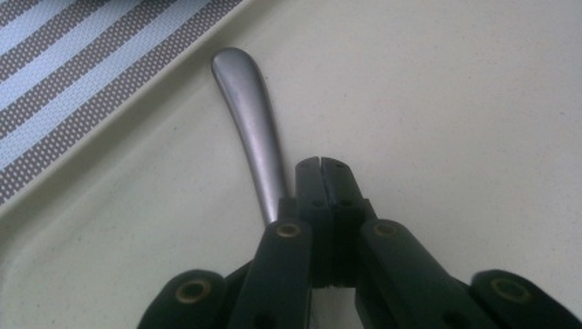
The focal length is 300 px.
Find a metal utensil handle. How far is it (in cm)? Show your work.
Pixel: (250, 124)
Endpoints: (241, 138), (274, 126)
Size in the image = √((274 - 241)² + (138 - 126)²) = 35 px
Physical size ≈ 1.4 cm
Distance from the camera = focal length × physical size / size in the image = 300 × 1.4 / 35 = 12.0 cm
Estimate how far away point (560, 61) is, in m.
0.14
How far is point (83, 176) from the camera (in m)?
0.11
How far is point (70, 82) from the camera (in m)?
0.12
